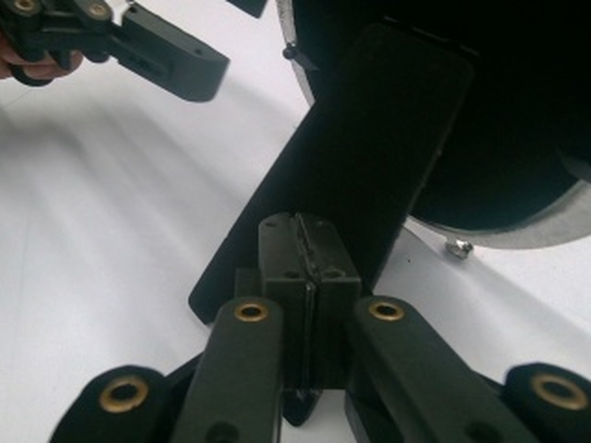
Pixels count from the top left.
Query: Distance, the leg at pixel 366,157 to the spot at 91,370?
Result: 13.1 centimeters
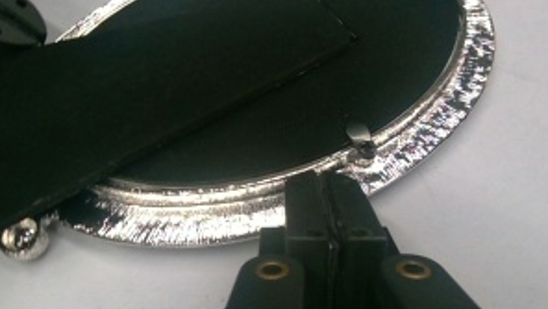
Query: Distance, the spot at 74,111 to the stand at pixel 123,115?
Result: 1.2 centimeters
